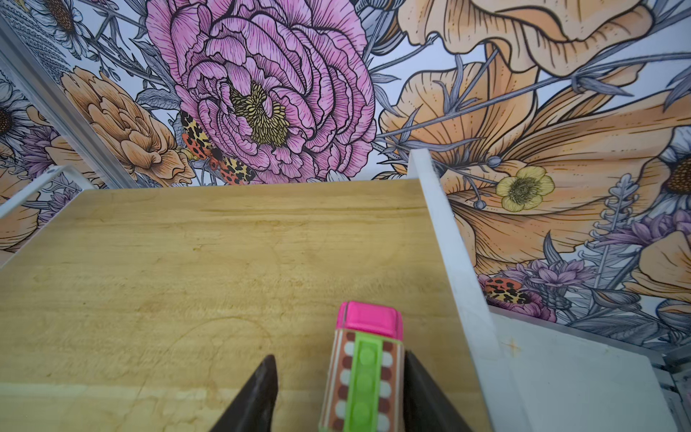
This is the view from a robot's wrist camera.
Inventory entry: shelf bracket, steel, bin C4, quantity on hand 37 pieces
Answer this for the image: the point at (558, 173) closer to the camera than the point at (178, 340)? Nope.
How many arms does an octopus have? An octopus has eight arms.
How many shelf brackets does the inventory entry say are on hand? The entry says 37 pieces are on hand.
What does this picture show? A black gripper is at a pink-topped object with a checked body and a green stripe, over a wooden surface with white edges, in front of a wall covered in large illustrated flowers.
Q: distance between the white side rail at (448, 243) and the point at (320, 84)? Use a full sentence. The segment joining the white side rail at (448, 243) and the point at (320, 84) has a length of 27.1cm.
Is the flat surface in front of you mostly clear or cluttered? Mostly clear
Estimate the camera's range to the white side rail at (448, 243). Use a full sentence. From the lens, the white side rail at (448, 243) is about 11.9cm away.
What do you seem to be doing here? I seem to be picking up or putting down a small pink-topped object.
